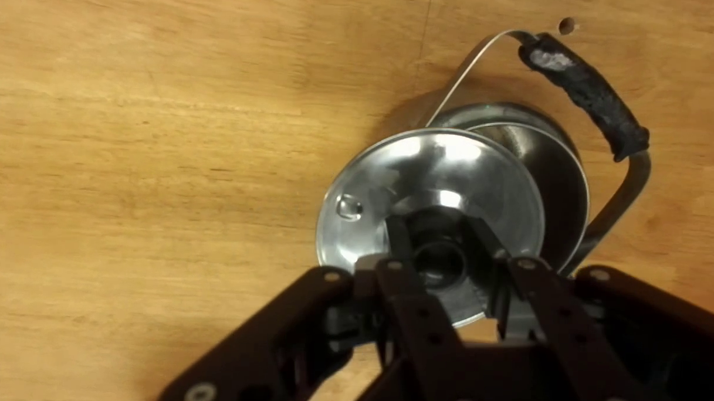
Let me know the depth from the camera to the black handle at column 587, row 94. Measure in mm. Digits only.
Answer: 184
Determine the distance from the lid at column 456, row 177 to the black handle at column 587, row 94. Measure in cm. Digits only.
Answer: 7.3
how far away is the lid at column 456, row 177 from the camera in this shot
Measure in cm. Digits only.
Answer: 16.6
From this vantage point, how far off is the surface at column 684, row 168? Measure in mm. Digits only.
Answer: 272
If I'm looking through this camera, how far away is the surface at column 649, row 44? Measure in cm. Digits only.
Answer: 24.2
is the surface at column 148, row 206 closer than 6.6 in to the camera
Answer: nope
